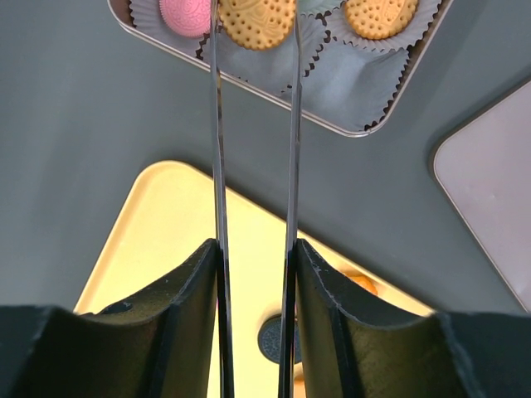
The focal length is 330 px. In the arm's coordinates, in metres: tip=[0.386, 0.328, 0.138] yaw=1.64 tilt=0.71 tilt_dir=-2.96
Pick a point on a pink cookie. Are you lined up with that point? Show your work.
Pink cookie: pixel (187, 16)
Spot straight below the gripper: (273, 203)
Offset right in the image ≈ -0.058 m
Offset up in the image ≈ 0.132 m
Image right, in the arm's axes = (cos(yaw), sin(yaw)) = (cos(1.64), sin(1.64)) = (-0.069, 0.998)
Image up, in the arm's axes = (-sin(yaw), cos(yaw)) = (-0.998, -0.069)
Move = offset right × image right + offset up × image up = -0.058 × (-0.069, 0.998) + 0.132 × (-0.998, -0.069) = (-0.128, -0.067) m
Target = tip + move = (0.386, 0.328) + (-0.128, -0.067) = (0.258, 0.261) m
Distance to move = √((-0.128)² + (-0.067)²) = 0.144 m
Lined up (within 0.02 m)? 0.144 ≥ 0.02, so no
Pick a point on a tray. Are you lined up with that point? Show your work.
Tray: pixel (164, 220)
Spot straight below the gripper: (273, 203)
Offset right in the image ≈ -0.091 m
Offset up in the image ≈ -0.017 m
Image right, in the arm's axes = (cos(yaw), sin(yaw)) = (cos(1.64), sin(1.64)) = (-0.069, 0.998)
Image up, in the arm's axes = (-sin(yaw), cos(yaw)) = (-0.998, -0.069)
Move = offset right × image right + offset up × image up = -0.091 × (-0.069, 0.998) + (-0.017) × (-0.998, -0.069) = (0.023, -0.090) m
Target = tip + move = (0.386, 0.328) + (0.023, -0.090) = (0.409, 0.238) m
Distance to move = √(0.023² + (-0.090)²) = 0.093 m
Lined up (within 0.02 m)? 0.093 ≥ 0.02, so no
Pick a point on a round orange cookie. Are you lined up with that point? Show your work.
Round orange cookie: pixel (377, 20)
Spot straight below the gripper: (273, 203)
Offset right in the image ≈ 0.071 m
Offset up in the image ≈ 0.129 m
Image right, in the arm's axes = (cos(yaw), sin(yaw)) = (cos(1.64), sin(1.64)) = (-0.069, 0.998)
Image up, in the arm's axes = (-sin(yaw), cos(yaw)) = (-0.998, -0.069)
Move = offset right × image right + offset up × image up = 0.071 × (-0.069, 0.998) + 0.129 × (-0.998, -0.069) = (-0.134, 0.062) m
Target = tip + move = (0.386, 0.328) + (-0.134, 0.062) = (0.252, 0.390) m
Distance to move = √((-0.134)² + 0.062²) = 0.148 m
Lined up (within 0.02 m)? 0.148 ≥ 0.02, so no
